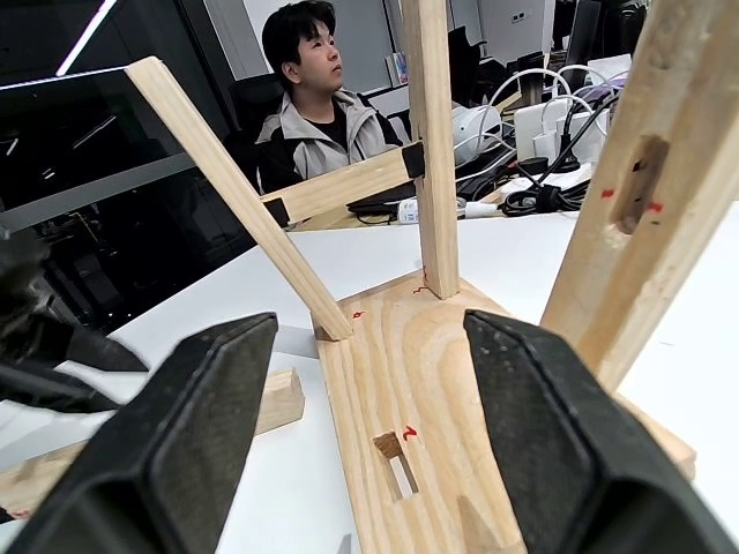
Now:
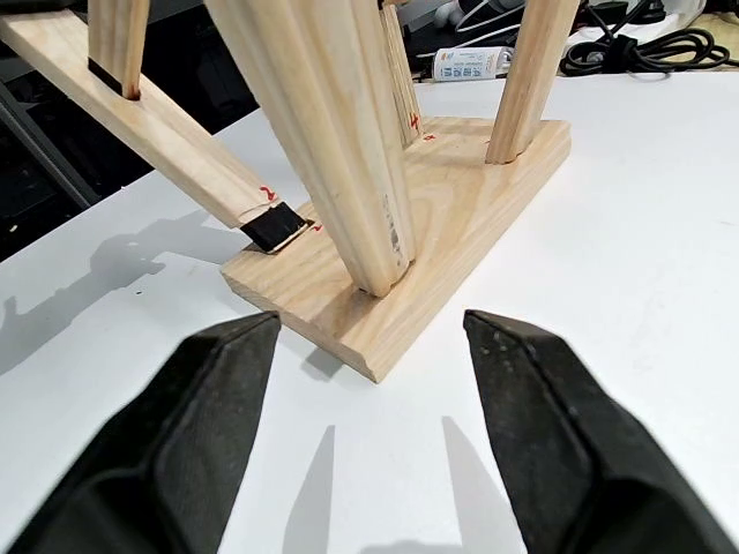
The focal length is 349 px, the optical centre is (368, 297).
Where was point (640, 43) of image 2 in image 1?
[563, 189]
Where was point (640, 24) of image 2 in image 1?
[561, 173]
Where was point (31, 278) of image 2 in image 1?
[12, 430]
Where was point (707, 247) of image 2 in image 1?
[655, 365]
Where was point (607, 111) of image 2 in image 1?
[547, 245]
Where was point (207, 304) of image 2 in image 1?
hidden
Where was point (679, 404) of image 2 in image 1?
hidden
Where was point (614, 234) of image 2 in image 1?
hidden
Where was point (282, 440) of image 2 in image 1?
out of view
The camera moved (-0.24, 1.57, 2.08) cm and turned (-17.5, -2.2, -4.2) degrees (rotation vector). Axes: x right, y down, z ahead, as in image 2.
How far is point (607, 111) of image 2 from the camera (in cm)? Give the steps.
Match in image 1: (547, 245)
Lens distortion: small
Corrected for the turn = (547, 245) rotated by (17.5, 2.2, 4.2) degrees = (590, 141)
Shift in y = 141 - 111 = 30 px
Pixels from centre = 141 - 297 = -156 px
Depth = (focal length * move down - pixels from centre * move ahead) / shift = (349 * 1.57 - (-156) * 2.08) / 30 = (547.93 - (-324.48)) / 30 = 872.41 / 30 = 29.1 cm
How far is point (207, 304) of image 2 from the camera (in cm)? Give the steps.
Match in image 1: hidden, so can't triangulate
Estimated depth ~ 25.7 cm
